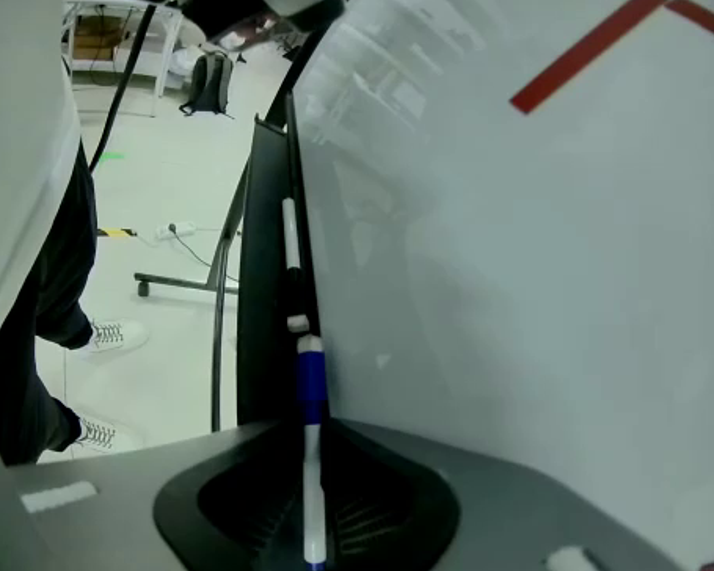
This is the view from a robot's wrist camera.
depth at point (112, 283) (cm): 58.6
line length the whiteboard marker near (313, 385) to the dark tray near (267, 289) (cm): 6.4
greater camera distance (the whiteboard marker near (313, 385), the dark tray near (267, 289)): dark tray
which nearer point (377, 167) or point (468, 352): point (468, 352)
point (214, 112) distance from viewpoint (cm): 129.4
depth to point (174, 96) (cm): 113.6
